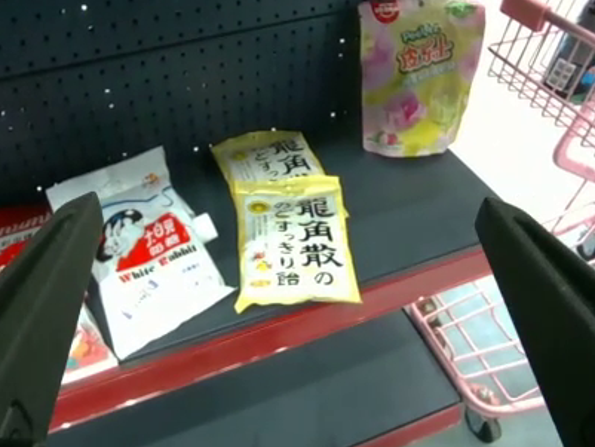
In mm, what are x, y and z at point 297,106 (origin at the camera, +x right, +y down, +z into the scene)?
(-2, -166, 701)

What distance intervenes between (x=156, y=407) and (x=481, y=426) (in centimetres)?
58.5

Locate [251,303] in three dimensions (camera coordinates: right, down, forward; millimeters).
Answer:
(-49, 85, 506)

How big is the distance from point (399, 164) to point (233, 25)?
287 millimetres

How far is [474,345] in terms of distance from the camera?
1.038 meters

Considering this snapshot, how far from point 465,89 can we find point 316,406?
552 mm

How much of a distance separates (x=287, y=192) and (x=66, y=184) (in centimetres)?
25.9

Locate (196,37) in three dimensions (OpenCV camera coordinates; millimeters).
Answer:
(-120, -218, 569)

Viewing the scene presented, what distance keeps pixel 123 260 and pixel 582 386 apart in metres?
0.466

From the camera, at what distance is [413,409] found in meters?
0.846

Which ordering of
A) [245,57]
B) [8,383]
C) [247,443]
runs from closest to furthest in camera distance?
[8,383] → [245,57] → [247,443]

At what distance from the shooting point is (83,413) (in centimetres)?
44.7

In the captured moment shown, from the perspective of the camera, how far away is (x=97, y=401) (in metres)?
0.450

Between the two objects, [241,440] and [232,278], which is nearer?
[232,278]

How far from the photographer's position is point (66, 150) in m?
0.586

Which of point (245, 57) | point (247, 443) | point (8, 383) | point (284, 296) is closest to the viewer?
point (8, 383)

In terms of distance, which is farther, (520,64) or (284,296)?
(520,64)

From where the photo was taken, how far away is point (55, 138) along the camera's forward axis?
1.872 ft

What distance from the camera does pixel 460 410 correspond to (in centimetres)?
87.7

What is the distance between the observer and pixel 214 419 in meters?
0.802

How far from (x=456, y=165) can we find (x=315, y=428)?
18.80 inches

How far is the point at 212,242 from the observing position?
1.844ft

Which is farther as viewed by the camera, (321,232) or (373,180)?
(373,180)
